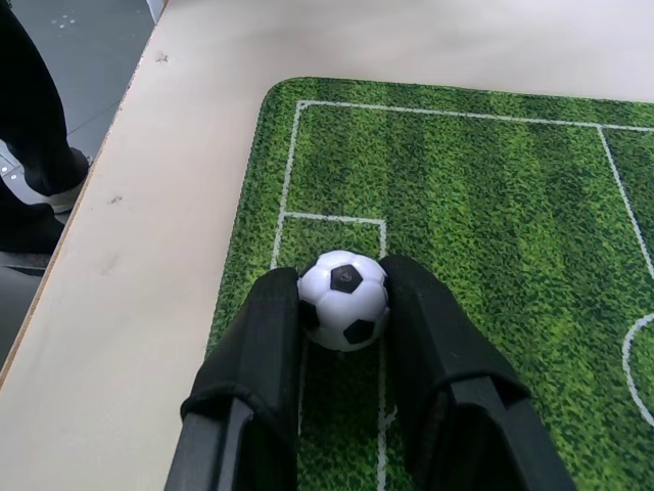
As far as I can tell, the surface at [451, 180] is 12 centimeters from the camera.
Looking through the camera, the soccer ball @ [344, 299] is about 8 centimeters away.
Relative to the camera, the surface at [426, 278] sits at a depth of 8 centimeters.
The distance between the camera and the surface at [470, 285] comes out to 11 centimeters.
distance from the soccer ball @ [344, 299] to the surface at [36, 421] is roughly 7 centimeters
